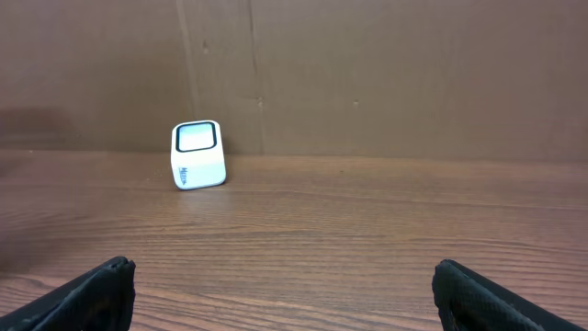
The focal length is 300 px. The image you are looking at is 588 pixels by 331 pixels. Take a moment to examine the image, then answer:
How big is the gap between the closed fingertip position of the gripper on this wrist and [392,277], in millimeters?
275

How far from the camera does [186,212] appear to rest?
1.523 feet

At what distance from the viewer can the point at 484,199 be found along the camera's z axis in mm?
461

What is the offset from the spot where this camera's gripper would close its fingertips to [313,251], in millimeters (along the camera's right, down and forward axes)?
(28, 74, 278)

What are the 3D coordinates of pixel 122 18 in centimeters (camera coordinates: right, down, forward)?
(-34.0, -29.3, 59.4)

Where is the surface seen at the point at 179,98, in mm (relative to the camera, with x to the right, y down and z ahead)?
(-242, -142, 645)

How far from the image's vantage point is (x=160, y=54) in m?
0.61

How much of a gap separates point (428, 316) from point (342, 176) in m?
0.30

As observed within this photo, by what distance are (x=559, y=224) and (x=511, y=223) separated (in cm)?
6.1

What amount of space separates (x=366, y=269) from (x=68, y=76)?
0.75 metres

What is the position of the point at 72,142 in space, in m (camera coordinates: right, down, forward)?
(-0.555, -0.054, 0.748)

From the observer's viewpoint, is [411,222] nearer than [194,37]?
Yes

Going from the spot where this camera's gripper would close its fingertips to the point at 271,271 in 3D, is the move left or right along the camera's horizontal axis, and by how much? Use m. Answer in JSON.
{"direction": "left", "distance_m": 0.023}

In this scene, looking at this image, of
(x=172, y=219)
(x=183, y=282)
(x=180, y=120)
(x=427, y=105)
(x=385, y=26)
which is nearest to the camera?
(x=183, y=282)

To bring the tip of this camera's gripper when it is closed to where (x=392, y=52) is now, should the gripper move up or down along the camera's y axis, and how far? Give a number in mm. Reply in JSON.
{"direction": "up", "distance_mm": 236}

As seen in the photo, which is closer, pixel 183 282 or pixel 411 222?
pixel 183 282

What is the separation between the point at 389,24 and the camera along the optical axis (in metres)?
0.52

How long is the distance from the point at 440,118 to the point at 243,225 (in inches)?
16.49

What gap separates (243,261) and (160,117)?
0.45 metres

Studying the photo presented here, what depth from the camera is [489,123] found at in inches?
21.88

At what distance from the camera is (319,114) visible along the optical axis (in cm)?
60.5

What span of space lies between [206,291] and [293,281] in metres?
0.10

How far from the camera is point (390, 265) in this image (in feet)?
1.13

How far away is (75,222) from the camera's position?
0.46 metres

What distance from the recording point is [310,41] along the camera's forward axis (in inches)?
21.71

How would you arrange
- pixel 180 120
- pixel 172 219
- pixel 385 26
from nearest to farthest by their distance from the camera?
pixel 172 219 → pixel 385 26 → pixel 180 120

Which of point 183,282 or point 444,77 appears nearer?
point 183,282
